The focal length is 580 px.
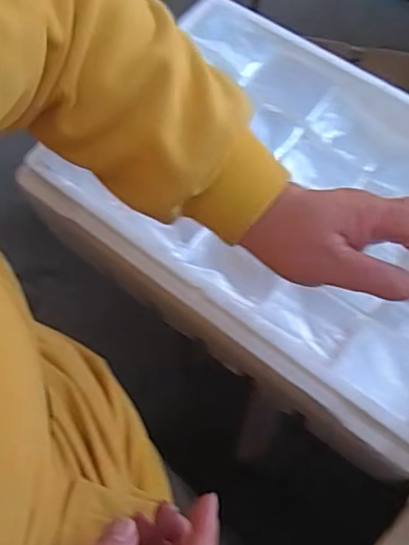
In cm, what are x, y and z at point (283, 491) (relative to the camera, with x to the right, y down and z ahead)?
(12.1, 33.5, 84.5)

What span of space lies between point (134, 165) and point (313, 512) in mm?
648

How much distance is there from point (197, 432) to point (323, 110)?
1.872 feet

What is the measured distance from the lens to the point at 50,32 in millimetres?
316

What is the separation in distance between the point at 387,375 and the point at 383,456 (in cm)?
6.5

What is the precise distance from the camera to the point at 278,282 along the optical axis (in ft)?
1.695

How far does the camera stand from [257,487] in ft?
2.816

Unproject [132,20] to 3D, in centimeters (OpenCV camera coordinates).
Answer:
(-4.0, -13.9, 33.7)

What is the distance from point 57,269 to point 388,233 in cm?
78.2

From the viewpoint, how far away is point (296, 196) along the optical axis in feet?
1.189

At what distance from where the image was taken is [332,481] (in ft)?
2.740

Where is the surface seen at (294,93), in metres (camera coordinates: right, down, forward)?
(0.090, -0.177, 0.597)

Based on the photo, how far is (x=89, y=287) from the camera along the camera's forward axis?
1.039 m

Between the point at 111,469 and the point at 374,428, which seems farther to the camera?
the point at 374,428

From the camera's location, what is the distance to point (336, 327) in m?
0.492

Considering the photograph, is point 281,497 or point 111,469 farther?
point 281,497

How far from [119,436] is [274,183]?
21.1cm

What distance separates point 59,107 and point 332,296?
0.280 meters

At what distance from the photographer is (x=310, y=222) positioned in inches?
13.80

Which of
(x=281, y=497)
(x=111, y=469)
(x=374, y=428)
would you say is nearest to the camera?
(x=111, y=469)

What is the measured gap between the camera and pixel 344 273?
34.8 centimetres

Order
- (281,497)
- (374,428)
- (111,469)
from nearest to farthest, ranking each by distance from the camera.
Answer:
(111,469) < (374,428) < (281,497)
